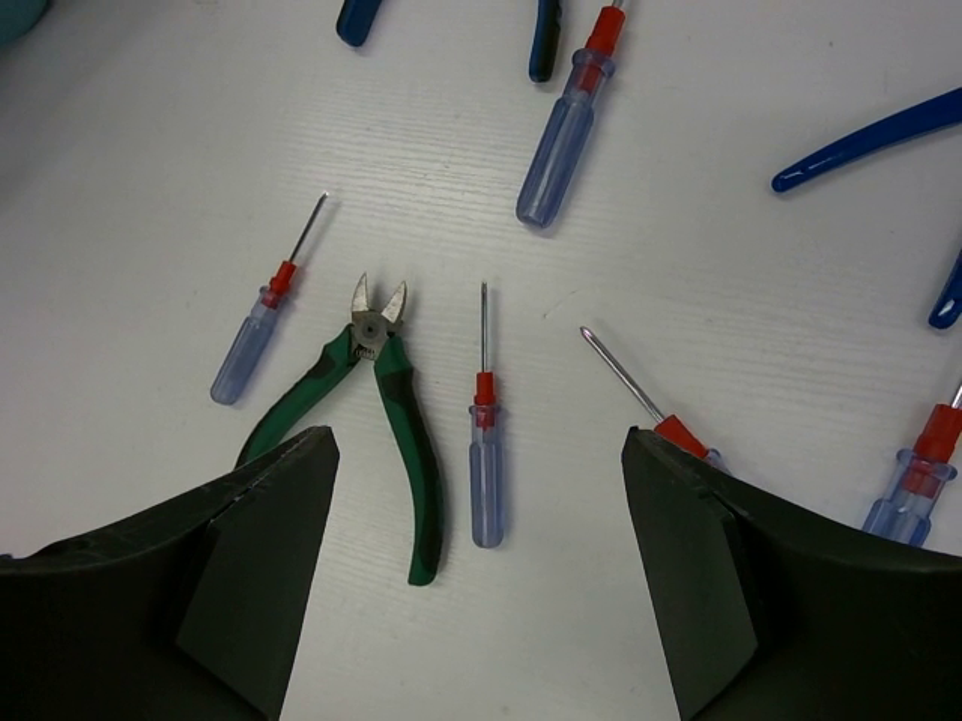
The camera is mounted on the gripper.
If I wanted my jaws lined up with the blue-handled screwdriver at pixel (484, 452), how far would I slide sideways?
Right by 0.4 cm
Ignoring left-right and up-down, how far ahead of the fingers along the gripper's pointing direction is the blue-handled screwdriver at pixel (484, 452)?
Around 6.8 cm
